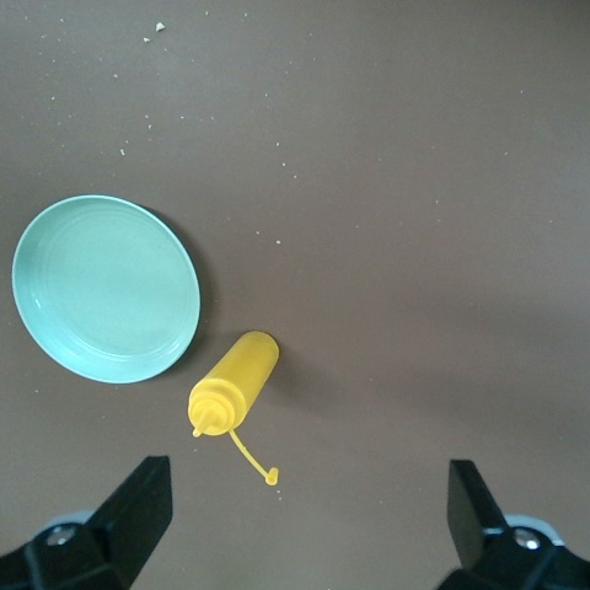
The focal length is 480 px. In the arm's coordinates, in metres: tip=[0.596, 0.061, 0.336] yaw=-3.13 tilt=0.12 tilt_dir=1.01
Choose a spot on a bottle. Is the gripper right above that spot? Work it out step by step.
Bottle: pixel (224, 396)
Going straight down, the gripper lands at: (353, 285)
Gap right in the image: about -0.096 m
Gap up in the image: about -0.062 m
Image right, in the arm's axes = (cos(yaw), sin(yaw)) = (cos(-3.13), sin(-3.13)) = (-1.000, -0.012)
Image up, in the arm's axes = (-sin(yaw), cos(yaw)) = (0.012, -1.000)
Move = gap right * image right + gap up * image up = -0.096 * (-1.000, -0.012) + (-0.062) * (0.012, -1.000) = (0.095, 0.063) m
Target = tip + move = (0.596, 0.061) + (0.095, 0.063) = (0.691, 0.124) m
Distance to move = sqrt(0.095^2 + 0.063^2) = 0.114 m
Lined up (within 0.02 m)? 0.114 >= 0.02, so no
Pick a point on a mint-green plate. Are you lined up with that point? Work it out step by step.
Mint-green plate: pixel (106, 291)
Going straight down, the gripper lands at: (353, 285)
Gap right in the image: about -0.263 m
Gap up in the image: about -0.007 m
Image right, in the arm's axes = (cos(yaw), sin(yaw)) = (cos(-3.13), sin(-3.13)) = (-1.000, -0.012)
Image up, in the arm's axes = (-sin(yaw), cos(yaw)) = (0.012, -1.000)
Move = gap right * image right + gap up * image up = -0.263 * (-1.000, -0.012) + (-0.007) * (0.012, -1.000) = (0.263, 0.010) m
Target = tip + move = (0.596, 0.061) + (0.263, 0.010) = (0.859, 0.071) m
Distance to move = sqrt(0.263^2 + 0.010^2) = 0.263 m
Lined up (within 0.02 m)? 0.263 >= 0.02, so no
